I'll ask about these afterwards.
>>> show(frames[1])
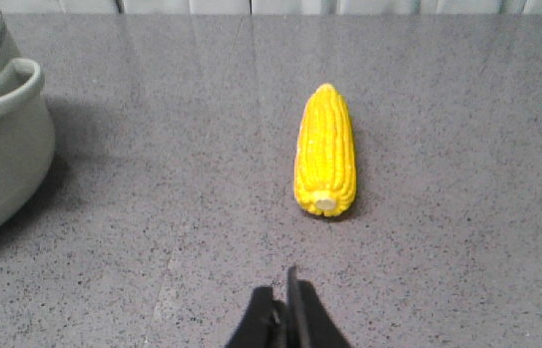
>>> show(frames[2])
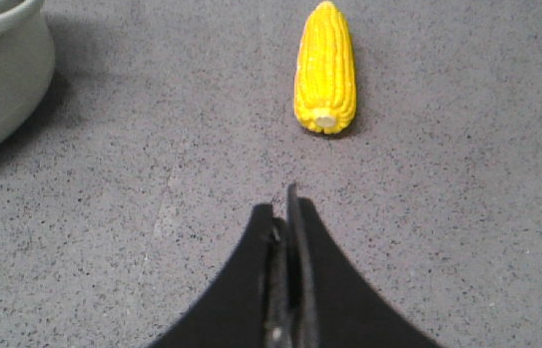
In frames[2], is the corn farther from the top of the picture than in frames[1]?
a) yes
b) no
b)
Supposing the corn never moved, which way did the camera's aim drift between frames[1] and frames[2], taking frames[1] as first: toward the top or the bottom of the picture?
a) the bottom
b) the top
a)
